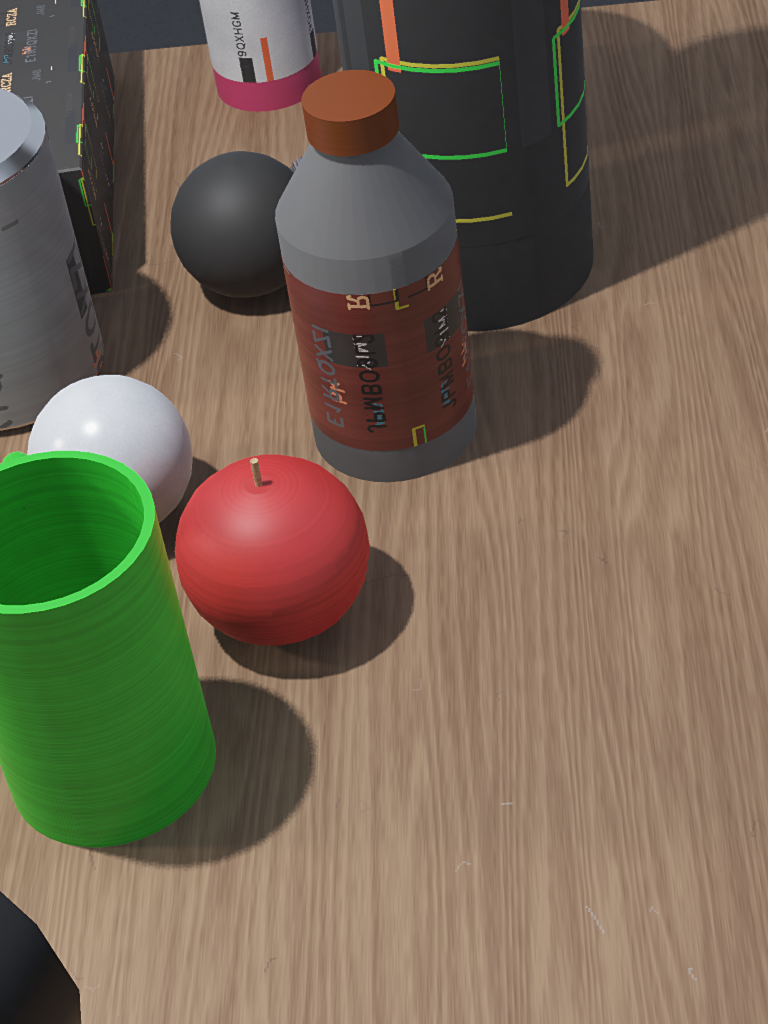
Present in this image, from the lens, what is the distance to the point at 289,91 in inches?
35.86

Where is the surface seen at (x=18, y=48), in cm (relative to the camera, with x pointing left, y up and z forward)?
(15.3, 19.4, 86.0)

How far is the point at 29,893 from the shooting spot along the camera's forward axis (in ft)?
2.018

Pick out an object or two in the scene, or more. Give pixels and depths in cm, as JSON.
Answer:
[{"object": "ball", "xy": [232, 223], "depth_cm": 77.6}, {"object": "mug", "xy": [93, 655], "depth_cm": 57.0}]

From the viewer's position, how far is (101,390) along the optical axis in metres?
0.694

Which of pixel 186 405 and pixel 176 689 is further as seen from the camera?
pixel 186 405

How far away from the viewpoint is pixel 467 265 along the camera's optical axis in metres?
0.764

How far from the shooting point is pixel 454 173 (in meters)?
0.736

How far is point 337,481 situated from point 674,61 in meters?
0.341

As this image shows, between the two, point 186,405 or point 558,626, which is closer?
point 558,626

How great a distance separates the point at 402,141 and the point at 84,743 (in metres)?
0.221

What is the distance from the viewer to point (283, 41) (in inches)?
35.20

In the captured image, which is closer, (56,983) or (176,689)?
(56,983)

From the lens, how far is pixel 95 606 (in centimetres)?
56.0

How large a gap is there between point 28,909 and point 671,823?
19.2 centimetres

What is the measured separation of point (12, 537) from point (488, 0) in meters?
0.243

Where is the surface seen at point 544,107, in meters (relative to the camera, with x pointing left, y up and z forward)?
(-0.057, 0.143, 0.728)

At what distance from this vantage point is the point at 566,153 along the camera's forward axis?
0.750 meters
